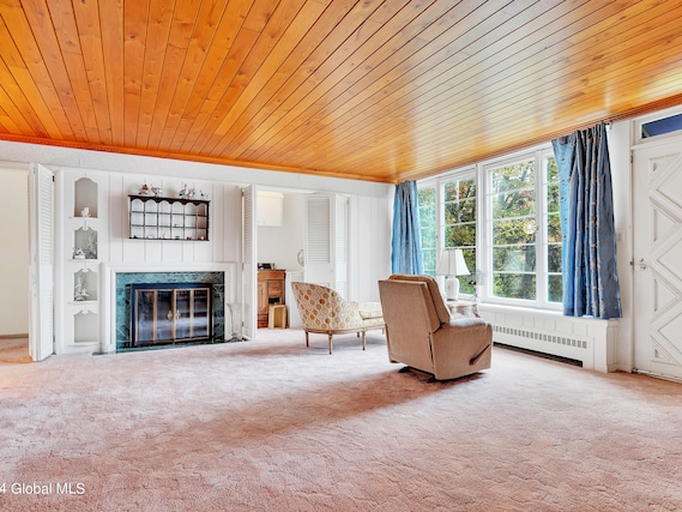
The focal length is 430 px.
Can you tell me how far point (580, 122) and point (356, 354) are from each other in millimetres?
3355

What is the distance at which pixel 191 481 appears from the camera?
6.85 ft

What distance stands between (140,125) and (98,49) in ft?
5.48

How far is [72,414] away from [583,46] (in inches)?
165

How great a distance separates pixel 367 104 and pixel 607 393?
3.07 m

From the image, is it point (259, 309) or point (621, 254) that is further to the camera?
point (259, 309)

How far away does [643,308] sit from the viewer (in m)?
3.99

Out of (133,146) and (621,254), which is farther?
(133,146)

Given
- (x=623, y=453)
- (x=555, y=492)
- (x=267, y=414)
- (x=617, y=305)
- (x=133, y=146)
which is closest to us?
(x=555, y=492)

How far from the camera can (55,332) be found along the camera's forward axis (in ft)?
16.3

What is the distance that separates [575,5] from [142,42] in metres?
2.49

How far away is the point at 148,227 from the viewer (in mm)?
5433

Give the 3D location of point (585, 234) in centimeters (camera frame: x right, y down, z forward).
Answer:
(242, -21, 422)

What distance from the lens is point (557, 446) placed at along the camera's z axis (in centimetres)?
244

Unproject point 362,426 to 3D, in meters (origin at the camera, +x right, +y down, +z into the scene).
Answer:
(0.14, 1.10, 2.78)

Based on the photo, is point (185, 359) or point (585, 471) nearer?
point (585, 471)

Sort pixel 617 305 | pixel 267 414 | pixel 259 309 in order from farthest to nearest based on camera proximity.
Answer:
pixel 259 309 → pixel 617 305 → pixel 267 414

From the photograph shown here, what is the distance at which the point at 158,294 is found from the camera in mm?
5522

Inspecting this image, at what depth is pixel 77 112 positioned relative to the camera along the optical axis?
396 cm

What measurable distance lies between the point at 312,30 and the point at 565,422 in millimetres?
2929

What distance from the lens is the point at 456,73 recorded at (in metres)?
3.12

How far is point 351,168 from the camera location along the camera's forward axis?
6417 mm

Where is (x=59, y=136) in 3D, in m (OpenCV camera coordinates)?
(-3.09, -1.31, 4.75)
